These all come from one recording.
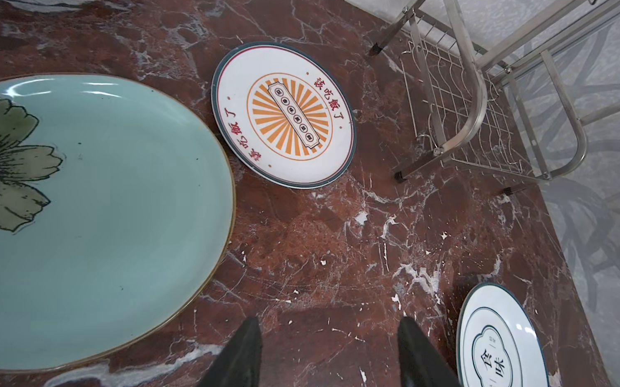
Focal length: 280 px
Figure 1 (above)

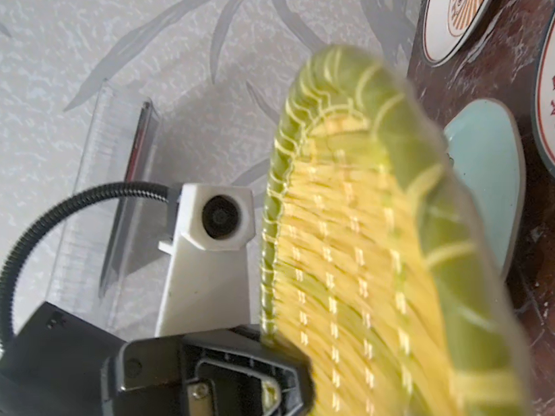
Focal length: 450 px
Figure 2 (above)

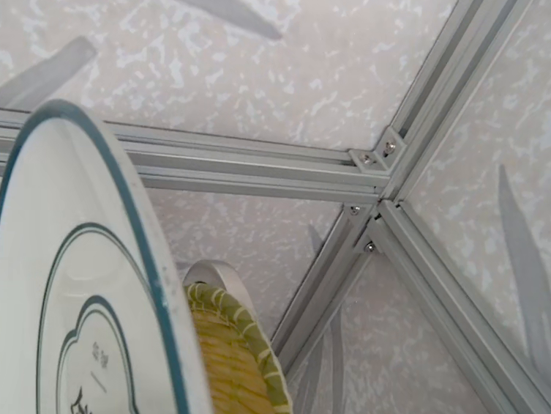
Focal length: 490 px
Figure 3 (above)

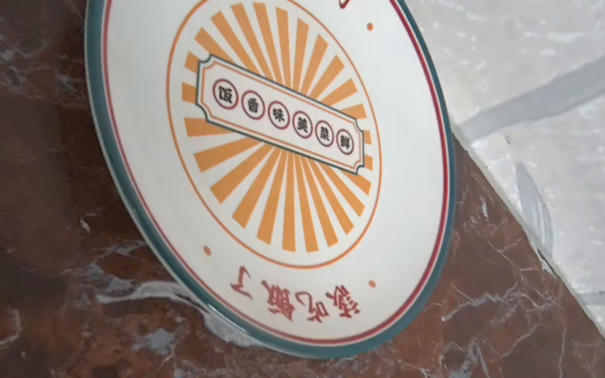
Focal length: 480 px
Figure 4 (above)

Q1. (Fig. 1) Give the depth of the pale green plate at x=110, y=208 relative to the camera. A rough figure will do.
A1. ~231 mm

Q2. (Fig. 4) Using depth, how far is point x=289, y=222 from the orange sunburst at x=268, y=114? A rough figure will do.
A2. ~47 mm

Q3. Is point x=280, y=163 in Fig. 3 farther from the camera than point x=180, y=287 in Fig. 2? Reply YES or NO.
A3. YES

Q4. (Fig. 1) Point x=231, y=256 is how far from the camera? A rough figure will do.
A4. ~269 mm

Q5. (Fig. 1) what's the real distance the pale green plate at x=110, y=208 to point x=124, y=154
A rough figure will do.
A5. ~43 mm

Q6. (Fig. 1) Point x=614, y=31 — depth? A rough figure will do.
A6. ~550 mm

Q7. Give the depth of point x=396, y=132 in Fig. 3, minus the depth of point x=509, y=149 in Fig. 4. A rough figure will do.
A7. 66 mm

